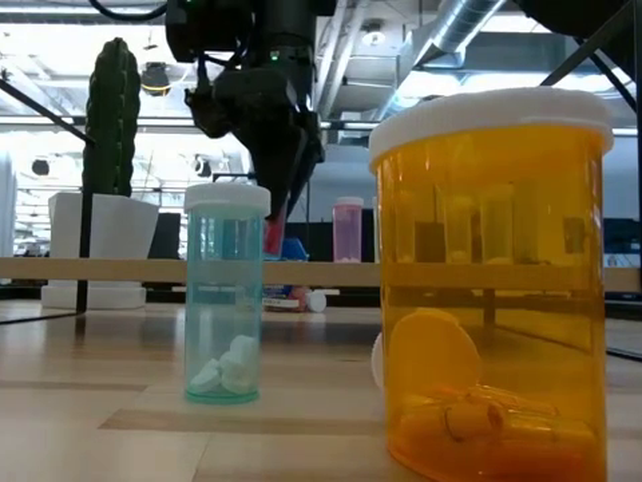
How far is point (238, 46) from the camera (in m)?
0.413
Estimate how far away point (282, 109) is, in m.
0.340
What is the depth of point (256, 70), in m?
0.300
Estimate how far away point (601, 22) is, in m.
0.382
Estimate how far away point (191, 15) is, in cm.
37.4
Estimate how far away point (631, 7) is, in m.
0.368
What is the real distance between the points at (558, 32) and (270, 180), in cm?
31.9
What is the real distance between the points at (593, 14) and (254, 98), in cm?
32.1
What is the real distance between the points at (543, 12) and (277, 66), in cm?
29.4
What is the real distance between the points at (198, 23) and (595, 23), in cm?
35.0
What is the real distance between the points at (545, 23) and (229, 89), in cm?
33.2
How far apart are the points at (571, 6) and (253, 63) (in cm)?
28.8
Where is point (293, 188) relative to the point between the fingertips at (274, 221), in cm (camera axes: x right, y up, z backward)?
1.8, 3.1, -1.4
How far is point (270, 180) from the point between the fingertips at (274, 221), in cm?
4.1
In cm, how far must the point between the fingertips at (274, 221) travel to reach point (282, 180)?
4.3
